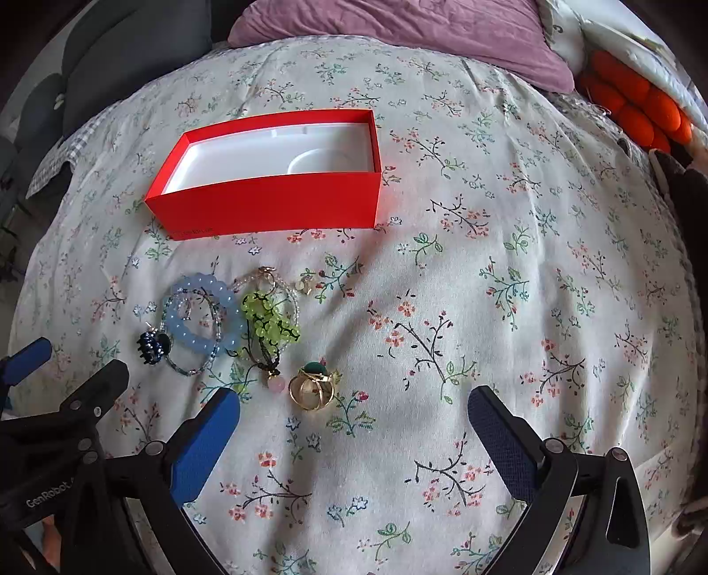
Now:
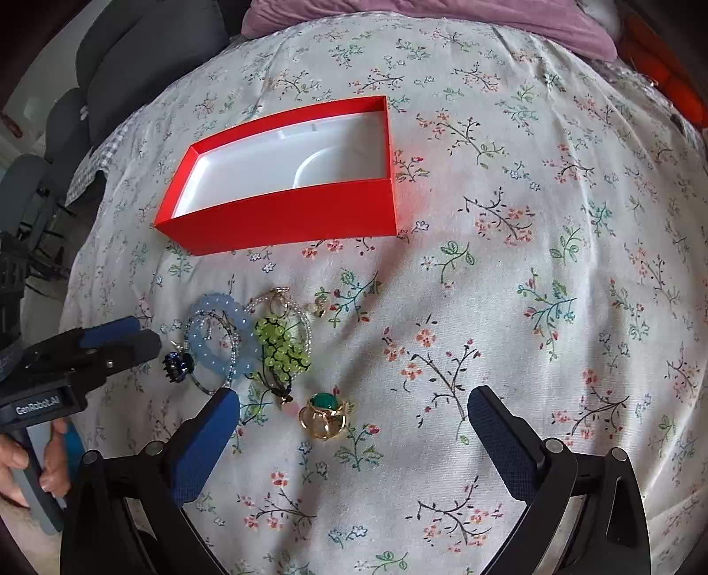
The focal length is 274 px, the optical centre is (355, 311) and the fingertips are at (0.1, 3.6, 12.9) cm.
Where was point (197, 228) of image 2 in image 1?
[186, 207]
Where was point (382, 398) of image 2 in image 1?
[370, 364]
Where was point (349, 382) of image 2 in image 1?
[337, 352]
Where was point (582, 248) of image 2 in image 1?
[531, 243]
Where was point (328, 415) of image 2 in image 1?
[320, 380]
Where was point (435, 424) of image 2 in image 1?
[420, 386]
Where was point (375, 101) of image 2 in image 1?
[362, 113]
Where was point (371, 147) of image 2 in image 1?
[357, 152]
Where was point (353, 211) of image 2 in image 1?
[341, 201]
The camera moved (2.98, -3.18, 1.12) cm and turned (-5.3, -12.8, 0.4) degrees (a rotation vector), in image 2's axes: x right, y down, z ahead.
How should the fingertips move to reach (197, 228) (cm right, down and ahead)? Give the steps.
Match in image 1: (186, 207)
Lens distortion: too large to triangulate
Depth ≈ 16.6 cm
Right of the camera ≈ -11.4 cm
Down from the camera ≈ -6.0 cm
Offset = (right, down, depth) − fingertips = (-11.4, -6.0, 16.6) − (0.1, 3.6, 12.9) = (-11.5, -9.6, 3.7) cm
Between the fingers? no
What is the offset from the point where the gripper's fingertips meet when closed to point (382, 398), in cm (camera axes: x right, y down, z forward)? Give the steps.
Match in image 1: (370, 364)
Lens distortion: small
Without the rotation = (370, 364) rotated by (5.3, 12.8, -0.4) degrees = (433, 339)
Shift in y = 339 − 398 = -59 px
Pixels from centre = 339 − 311 = 28 px
Depth = (focal length × move down − pixels from centre × move ahead) ÷ shift = (274 × (-3.18) − 28 × 1.12) ÷ (-59) = (-871.32 − 31.36) ÷ (-59) = -902.68 ÷ (-59) = 15.3 cm
Right of the camera ≈ 1.6 cm
Down from the camera ≈ 5.1 cm
Offset = (right, down, depth) − fingertips = (1.6, 5.1, 15.3) − (0.1, 3.6, 12.9) = (1.5, 1.5, 2.4) cm
Between the fingers? no
